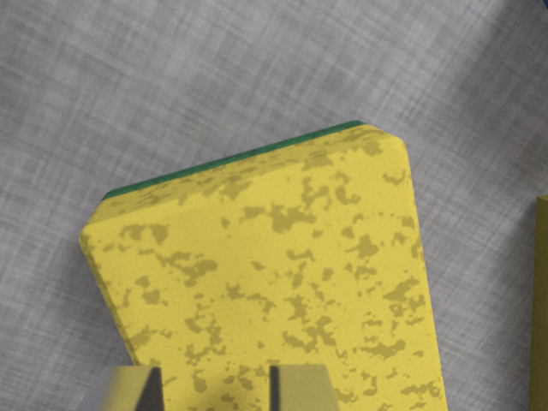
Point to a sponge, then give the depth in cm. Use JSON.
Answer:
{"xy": [275, 274], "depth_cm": 9.1}

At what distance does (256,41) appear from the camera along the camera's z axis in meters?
0.101

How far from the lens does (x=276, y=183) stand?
8.5 cm

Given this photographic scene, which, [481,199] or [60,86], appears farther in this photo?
[481,199]

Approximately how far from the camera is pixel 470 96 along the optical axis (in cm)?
11.2

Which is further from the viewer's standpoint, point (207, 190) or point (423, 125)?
point (423, 125)

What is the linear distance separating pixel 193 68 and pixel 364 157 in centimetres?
4.3

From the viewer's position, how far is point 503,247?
127 mm

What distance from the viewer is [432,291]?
0.422ft

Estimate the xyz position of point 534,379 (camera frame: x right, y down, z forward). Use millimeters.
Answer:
(80, 54, 142)

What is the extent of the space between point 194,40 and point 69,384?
0.304 ft

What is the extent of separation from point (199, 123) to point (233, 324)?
0.045 meters

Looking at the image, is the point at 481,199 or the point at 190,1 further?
the point at 481,199

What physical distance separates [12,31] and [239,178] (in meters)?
0.055

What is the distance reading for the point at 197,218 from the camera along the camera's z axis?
85 millimetres

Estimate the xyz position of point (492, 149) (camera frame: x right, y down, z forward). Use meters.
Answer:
(0.056, -0.014, 0.117)

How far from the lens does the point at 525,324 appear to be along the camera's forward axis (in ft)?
0.451

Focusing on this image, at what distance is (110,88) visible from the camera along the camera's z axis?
0.325 feet
